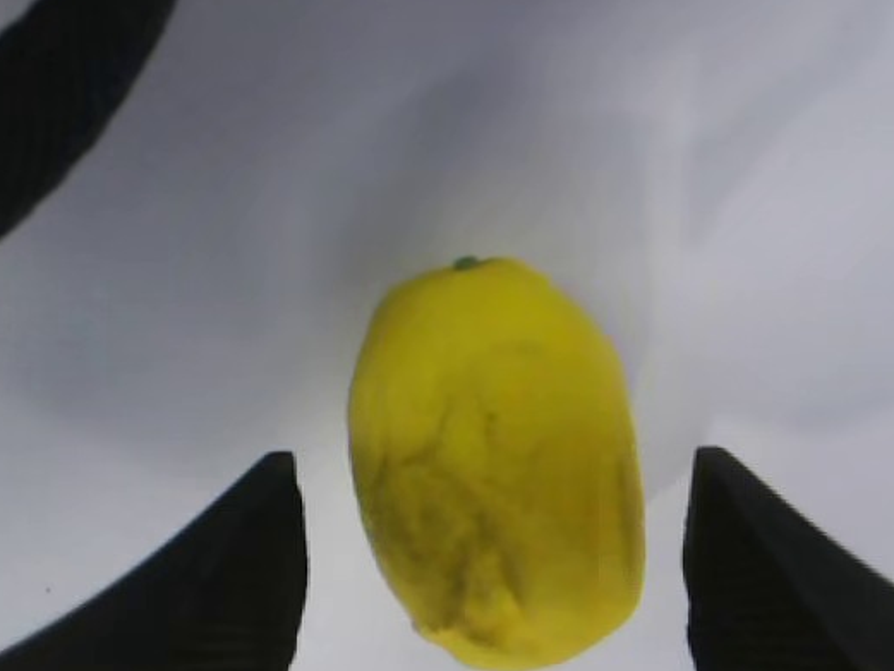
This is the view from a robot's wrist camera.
- the lemon seen at (495, 414) alignment move from the gripper's centerline: 0.1cm to the right / 1.0cm up
- gripper approach offset of the lemon seen at (495, 414): 0.9cm
